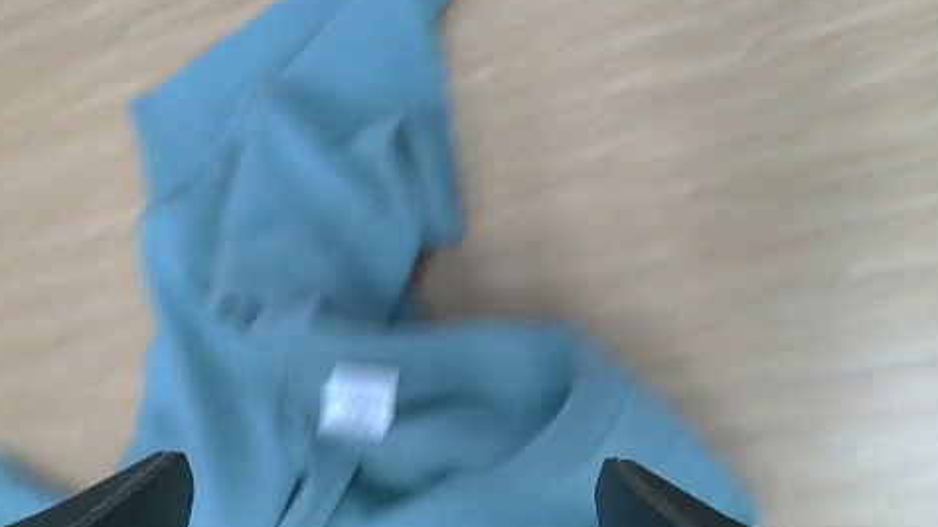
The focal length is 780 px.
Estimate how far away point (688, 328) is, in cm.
30.0
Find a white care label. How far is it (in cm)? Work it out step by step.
Position in the image: (356, 401)
Edge pixels: (355, 437), (362, 365)
Size in pixels = √((362 − 355)² + (437 − 365)²) = 72 px
Real size ≈ 3.0 cm
Depth = focal length × real size / size in pixels = 780 × 3.0 / 72 = 32.5 cm
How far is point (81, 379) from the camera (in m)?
0.402
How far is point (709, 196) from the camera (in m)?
0.294
